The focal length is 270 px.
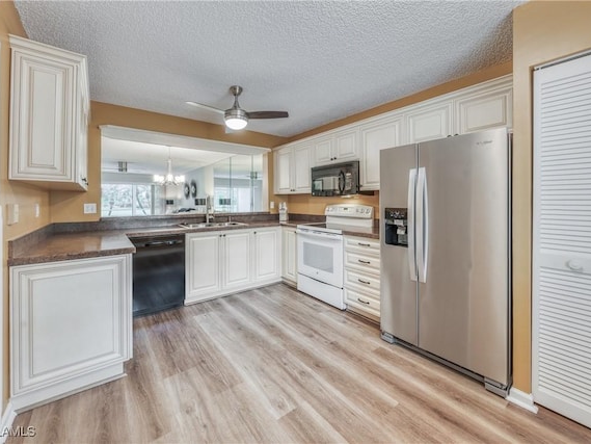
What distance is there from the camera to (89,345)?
71.4 inches

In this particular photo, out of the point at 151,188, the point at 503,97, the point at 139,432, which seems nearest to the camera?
the point at 139,432

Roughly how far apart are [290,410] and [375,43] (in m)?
2.61

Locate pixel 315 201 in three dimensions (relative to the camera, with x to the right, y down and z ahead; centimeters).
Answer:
(31, -33, 432)

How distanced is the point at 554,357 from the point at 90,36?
368 centimetres

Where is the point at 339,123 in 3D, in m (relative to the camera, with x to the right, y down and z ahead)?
(0.64, -1.45, 3.95)

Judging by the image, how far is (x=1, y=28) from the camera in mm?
1422

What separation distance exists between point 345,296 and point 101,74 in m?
3.29

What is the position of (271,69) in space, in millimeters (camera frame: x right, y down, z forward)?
(-215, -1365, 2406)

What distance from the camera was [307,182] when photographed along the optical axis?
4007mm

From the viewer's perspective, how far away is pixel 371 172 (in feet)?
10.3

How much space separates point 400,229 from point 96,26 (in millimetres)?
2681

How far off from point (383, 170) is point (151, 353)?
2.53m

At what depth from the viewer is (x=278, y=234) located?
409cm

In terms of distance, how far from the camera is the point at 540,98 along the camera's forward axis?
1.57 meters

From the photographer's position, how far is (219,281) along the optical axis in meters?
3.51

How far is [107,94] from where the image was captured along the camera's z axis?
9.55 ft

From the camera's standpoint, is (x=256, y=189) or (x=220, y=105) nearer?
(x=220, y=105)

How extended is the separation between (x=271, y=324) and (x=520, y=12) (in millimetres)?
3036

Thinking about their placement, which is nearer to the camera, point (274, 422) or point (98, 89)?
point (274, 422)

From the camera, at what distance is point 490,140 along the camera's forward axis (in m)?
1.74

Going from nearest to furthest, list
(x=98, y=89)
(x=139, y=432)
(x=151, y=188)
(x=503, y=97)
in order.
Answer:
(x=139, y=432), (x=503, y=97), (x=98, y=89), (x=151, y=188)

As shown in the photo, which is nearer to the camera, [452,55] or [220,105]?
[452,55]
